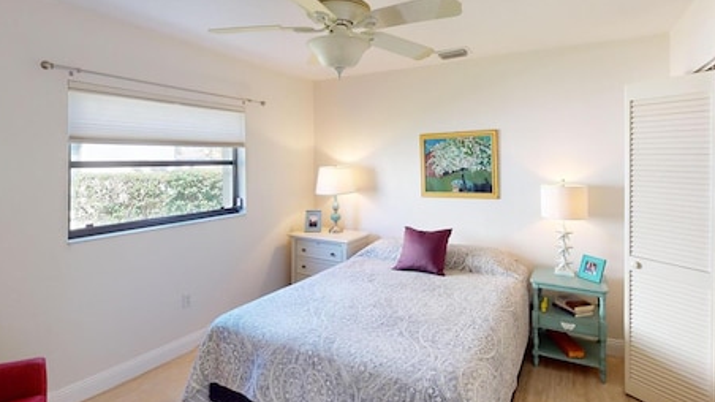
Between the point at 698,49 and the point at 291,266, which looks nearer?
the point at 698,49

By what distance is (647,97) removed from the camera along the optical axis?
2118 mm

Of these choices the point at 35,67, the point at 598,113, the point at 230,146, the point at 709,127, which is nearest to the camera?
the point at 709,127

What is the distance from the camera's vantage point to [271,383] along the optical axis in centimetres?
192

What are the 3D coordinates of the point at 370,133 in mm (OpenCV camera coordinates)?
(160, -704, 3998)

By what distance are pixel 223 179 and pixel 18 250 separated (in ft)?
5.13

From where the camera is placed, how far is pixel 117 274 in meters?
2.81

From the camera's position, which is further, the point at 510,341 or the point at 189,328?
the point at 189,328

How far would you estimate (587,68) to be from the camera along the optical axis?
2879 millimetres

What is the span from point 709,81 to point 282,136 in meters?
3.38

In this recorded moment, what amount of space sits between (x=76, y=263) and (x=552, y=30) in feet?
11.7

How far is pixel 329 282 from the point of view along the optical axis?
280 cm

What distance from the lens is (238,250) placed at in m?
3.63

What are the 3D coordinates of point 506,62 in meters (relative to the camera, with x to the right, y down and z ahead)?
(1.30, -1.20, 3.20)

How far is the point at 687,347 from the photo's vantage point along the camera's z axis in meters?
2.02

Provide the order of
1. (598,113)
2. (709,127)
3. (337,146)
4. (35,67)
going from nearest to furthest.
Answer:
1. (709,127)
2. (35,67)
3. (598,113)
4. (337,146)

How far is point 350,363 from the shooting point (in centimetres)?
174

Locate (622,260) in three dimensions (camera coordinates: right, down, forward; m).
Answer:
(2.08, 0.46, 2.82)

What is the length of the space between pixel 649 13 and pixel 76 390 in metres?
4.33

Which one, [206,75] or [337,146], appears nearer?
[206,75]

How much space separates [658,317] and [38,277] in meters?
3.71

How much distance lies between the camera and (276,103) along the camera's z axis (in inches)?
154

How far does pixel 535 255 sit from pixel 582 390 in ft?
3.52
